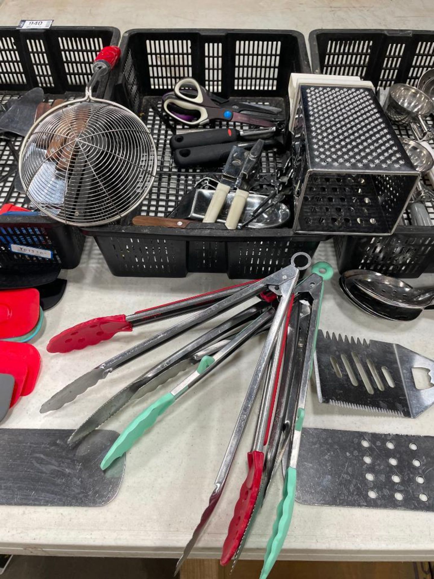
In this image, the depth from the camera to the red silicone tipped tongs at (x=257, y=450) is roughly 53.6 cm.
